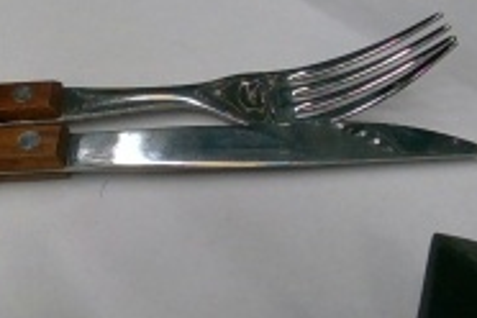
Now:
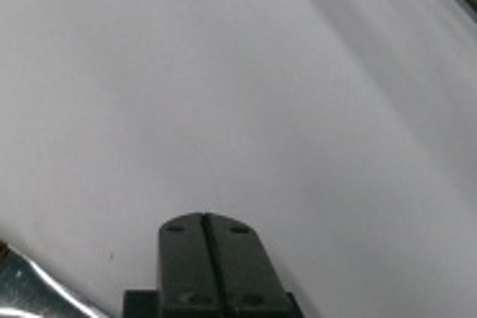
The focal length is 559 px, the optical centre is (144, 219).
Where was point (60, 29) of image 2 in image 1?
[80, 4]
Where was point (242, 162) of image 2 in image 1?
[217, 46]
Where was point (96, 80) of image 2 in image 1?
[110, 24]
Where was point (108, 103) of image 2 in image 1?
[120, 33]
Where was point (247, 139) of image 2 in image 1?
[217, 34]
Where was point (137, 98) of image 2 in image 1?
[139, 27]
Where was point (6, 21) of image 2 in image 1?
[44, 7]
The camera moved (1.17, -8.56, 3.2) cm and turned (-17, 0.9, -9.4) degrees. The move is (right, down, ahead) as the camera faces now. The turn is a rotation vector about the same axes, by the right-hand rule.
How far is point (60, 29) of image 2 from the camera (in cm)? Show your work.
In image 1: (80, 4)
Lens distortion: small
Corrected for the turn = (80, 4) rotated by (17, -0.9, 9.4) degrees = (116, -229)
Shift in y = -229 - 29 = -258 px
Pixels from centre = -229 - 219 = -448 px
Depth = (focal length · move down - pixels from centre · move ahead) / shift = (559 · (-8.56) - (-448) · 3.2) / (-258) = (-4785.04 - (-1433.6)) / (-258) = -3351.44 / (-258) = 13.0 cm
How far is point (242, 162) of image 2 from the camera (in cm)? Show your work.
In image 1: (217, 46)
Lens distortion: small
Corrected for the turn = (217, 46) rotated by (17, -0.9, 9.4) degrees = (265, -142)
Shift in y = -142 - 162 = -304 px
Pixels from centre = -142 - 219 = -361 px
Depth = (focal length · move down - pixels from centre · move ahead) / shift = (559 · (-8.56) - (-361) · 3.2) / (-304) = (-4785.04 - (-1155.2)) / (-304) = -3629.84 / (-304) = 11.9 cm
